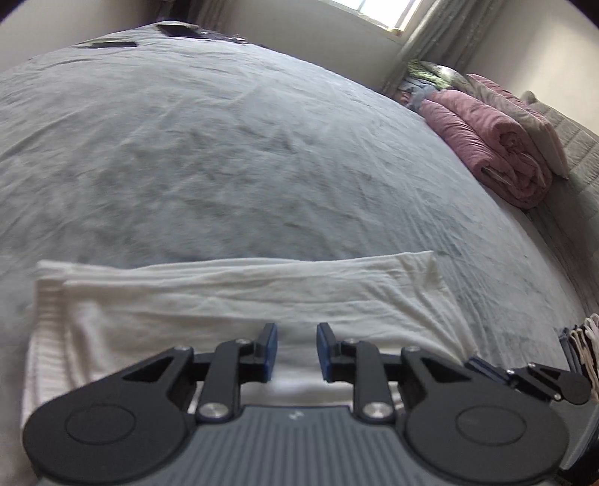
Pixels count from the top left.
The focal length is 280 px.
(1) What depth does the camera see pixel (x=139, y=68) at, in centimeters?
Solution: 41.8cm.
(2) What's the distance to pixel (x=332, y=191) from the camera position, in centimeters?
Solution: 33.4cm.
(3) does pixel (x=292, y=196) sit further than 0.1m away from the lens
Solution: Yes.
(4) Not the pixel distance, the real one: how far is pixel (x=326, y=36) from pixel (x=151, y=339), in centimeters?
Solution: 251.2cm.
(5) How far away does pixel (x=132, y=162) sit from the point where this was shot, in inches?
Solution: 9.2in.
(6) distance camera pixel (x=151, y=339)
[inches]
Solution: 5.3in.
